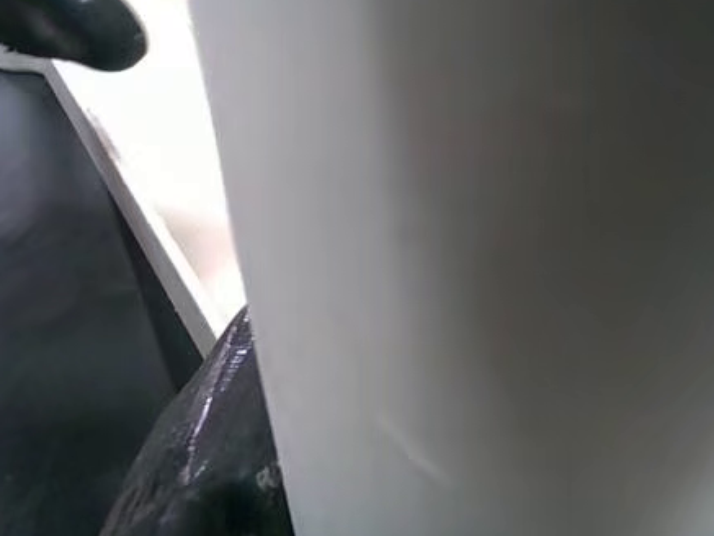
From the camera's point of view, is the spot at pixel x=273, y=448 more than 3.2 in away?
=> No
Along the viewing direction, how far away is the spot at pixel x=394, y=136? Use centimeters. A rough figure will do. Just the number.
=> 5
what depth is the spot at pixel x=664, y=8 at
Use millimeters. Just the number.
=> 42
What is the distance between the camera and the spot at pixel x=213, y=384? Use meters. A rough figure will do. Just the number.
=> 0.07
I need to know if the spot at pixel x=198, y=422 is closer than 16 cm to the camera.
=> Yes
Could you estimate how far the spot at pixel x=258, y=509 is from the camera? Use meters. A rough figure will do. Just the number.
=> 0.06
